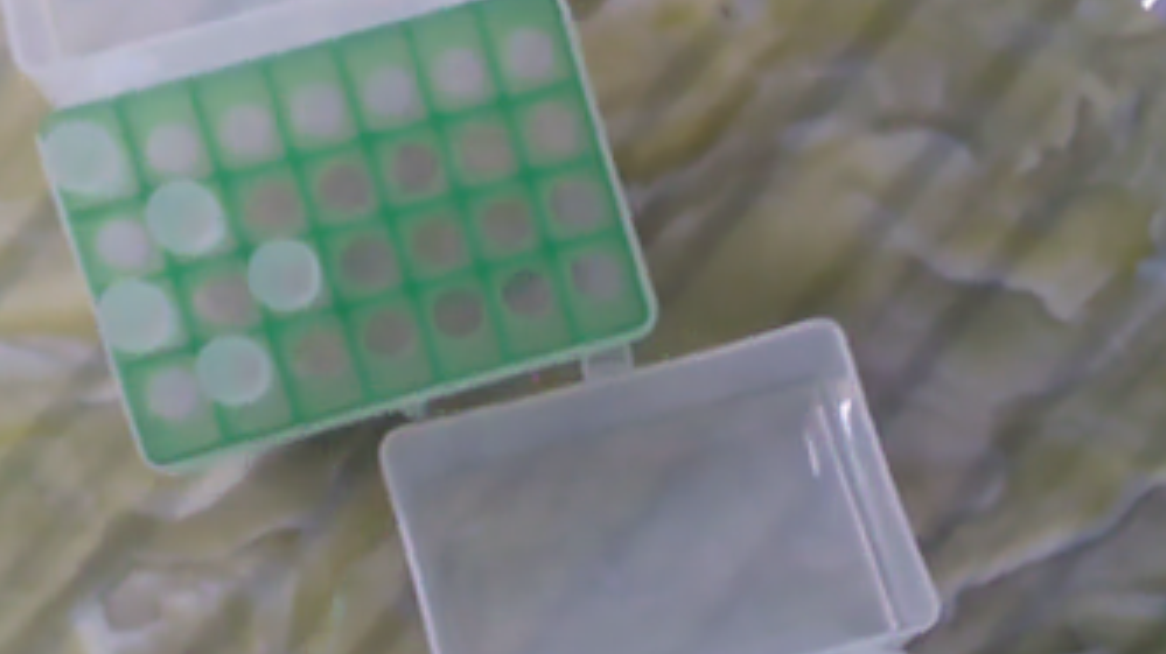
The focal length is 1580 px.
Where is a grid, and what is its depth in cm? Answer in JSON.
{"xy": [348, 225], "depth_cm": 36.2}
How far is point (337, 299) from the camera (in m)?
0.36
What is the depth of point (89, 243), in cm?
35.2
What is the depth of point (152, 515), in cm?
49.3
